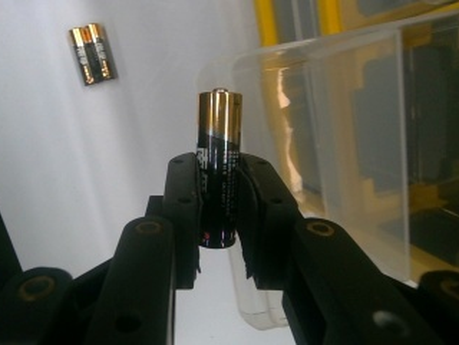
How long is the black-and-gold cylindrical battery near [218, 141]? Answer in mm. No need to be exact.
53
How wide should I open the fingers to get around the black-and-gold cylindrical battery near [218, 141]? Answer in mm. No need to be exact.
11
